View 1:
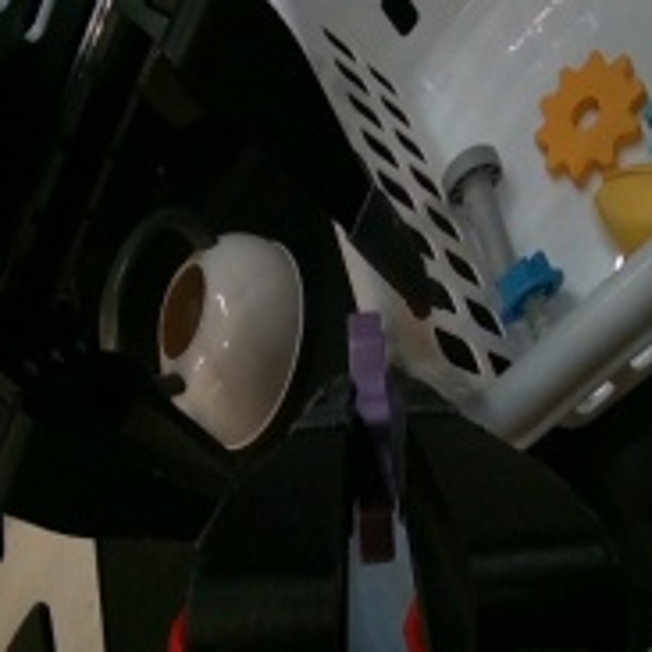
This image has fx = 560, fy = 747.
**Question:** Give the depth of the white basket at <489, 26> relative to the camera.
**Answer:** Close to 0.37 meters.

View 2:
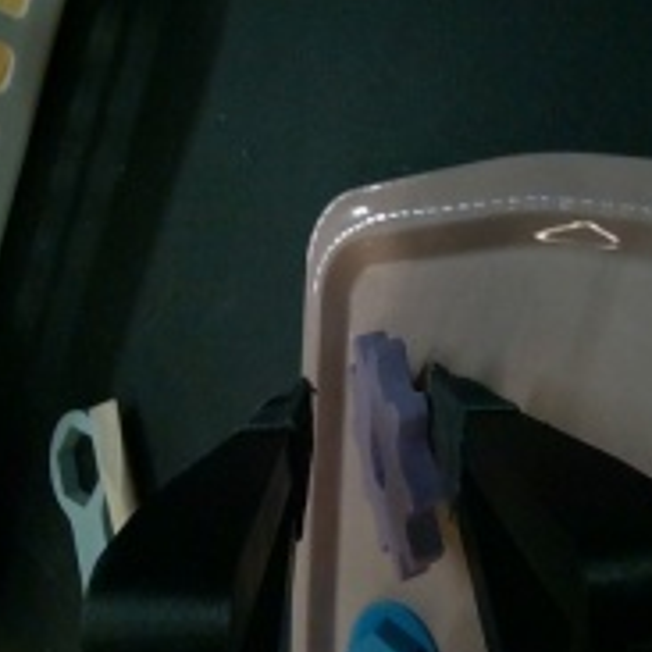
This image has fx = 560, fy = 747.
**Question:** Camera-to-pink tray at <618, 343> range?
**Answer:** The pink tray at <618, 343> sits about 0.14 meters away.

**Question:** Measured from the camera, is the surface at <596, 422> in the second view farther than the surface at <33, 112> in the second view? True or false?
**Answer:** false

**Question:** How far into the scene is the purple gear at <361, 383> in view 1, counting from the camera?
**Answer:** That's 0.13 meters.

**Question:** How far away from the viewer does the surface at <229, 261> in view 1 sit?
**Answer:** It's 0.40 meters away.

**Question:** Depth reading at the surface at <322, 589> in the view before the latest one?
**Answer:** The camera is 0.07 meters from the surface at <322, 589> in the view before the latest one.

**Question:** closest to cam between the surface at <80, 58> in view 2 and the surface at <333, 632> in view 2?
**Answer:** The surface at <333, 632> in view 2 is nearer the lens.

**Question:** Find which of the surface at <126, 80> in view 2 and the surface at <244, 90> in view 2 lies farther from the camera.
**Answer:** The surface at <126, 80> in view 2.

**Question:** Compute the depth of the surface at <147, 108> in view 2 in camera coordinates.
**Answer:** Somewhere near 0.24 meters.

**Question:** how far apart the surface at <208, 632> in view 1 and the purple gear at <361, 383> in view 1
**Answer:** It comes to 0.07 meters.

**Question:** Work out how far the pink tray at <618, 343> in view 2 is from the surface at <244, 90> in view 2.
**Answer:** It's about 0.14 meters.

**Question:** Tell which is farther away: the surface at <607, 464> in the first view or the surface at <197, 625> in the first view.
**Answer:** The surface at <607, 464> in the first view lies farther out.

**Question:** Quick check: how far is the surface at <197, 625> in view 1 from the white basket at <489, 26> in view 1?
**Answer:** Straight line: 0.37 meters.

